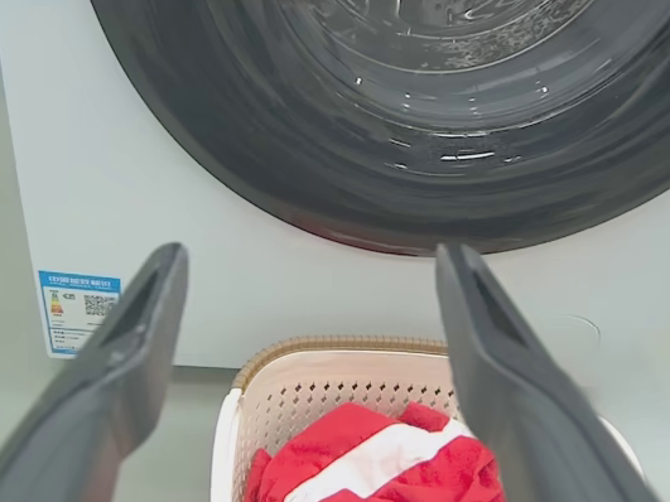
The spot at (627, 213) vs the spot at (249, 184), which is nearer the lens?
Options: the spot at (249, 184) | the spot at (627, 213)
the spot at (249, 184)
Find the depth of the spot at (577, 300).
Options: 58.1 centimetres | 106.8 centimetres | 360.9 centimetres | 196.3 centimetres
58.1 centimetres
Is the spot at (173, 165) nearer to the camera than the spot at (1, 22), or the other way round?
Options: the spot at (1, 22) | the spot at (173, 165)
the spot at (1, 22)
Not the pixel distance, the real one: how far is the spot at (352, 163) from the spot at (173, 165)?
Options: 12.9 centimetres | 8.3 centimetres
12.9 centimetres
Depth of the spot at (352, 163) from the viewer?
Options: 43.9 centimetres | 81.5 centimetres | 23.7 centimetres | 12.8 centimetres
43.9 centimetres
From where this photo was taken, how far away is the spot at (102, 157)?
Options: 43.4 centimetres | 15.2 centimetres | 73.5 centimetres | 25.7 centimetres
43.4 centimetres
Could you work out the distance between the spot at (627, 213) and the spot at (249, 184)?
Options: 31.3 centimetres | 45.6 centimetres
31.3 centimetres
